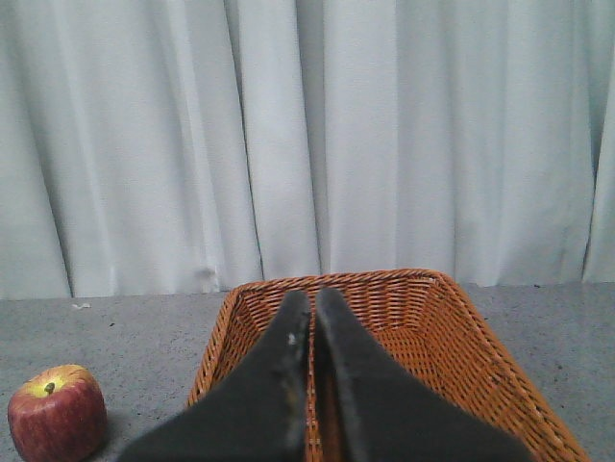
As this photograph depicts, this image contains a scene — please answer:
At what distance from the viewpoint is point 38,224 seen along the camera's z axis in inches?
25.74

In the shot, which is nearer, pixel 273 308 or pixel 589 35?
pixel 273 308

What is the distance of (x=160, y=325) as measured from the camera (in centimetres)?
59.3

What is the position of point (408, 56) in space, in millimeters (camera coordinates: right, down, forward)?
(121, -186, 570)

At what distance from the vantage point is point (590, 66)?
1.870 ft

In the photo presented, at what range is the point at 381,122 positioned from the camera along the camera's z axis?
0.59m

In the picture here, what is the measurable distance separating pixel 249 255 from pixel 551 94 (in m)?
0.42

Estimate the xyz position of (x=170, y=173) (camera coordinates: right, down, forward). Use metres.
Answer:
(-0.182, -0.050, 0.628)

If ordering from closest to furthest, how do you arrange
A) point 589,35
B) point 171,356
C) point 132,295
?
point 171,356 < point 589,35 < point 132,295

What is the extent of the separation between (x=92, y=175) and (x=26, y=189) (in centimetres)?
9.1

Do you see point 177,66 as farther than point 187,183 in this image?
No

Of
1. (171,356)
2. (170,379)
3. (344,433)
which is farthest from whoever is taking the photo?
(171,356)

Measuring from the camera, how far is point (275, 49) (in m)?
0.56

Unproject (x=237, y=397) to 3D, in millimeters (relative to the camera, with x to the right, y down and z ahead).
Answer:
(-9, 25, 64)

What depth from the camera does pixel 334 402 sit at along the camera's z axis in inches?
3.03

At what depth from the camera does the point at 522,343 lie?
0.51m

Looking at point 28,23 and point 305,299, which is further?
point 28,23

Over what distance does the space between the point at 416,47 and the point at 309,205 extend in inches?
9.17

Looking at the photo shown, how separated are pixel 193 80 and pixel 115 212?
0.21 m

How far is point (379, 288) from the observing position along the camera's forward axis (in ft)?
1.73

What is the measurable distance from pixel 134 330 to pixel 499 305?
1.482 feet

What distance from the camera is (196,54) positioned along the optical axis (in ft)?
1.87

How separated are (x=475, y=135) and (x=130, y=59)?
0.44 m
